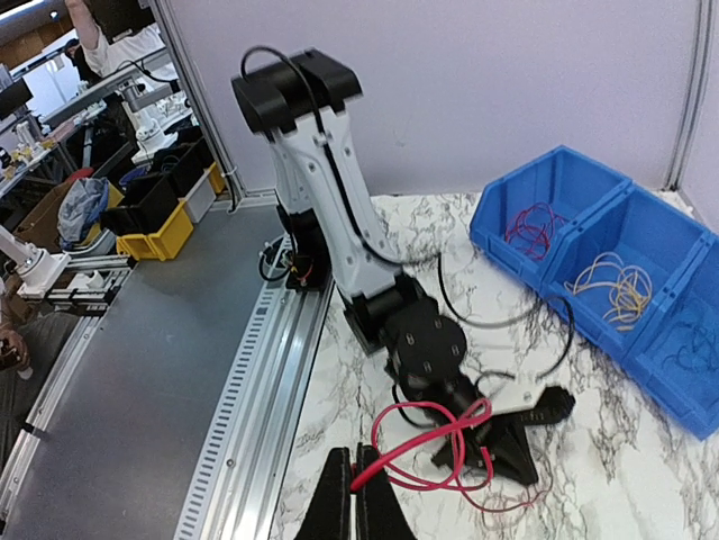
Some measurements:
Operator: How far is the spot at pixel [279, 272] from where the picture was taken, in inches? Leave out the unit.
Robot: 26.7
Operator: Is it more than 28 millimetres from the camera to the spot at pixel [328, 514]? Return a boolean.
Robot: true
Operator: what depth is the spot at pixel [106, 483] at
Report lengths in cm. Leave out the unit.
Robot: 43.5
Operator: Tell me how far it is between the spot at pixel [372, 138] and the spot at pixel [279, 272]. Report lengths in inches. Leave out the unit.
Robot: 13.2
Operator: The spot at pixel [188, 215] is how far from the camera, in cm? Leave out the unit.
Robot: 82.4
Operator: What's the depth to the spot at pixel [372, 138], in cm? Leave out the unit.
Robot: 77.0
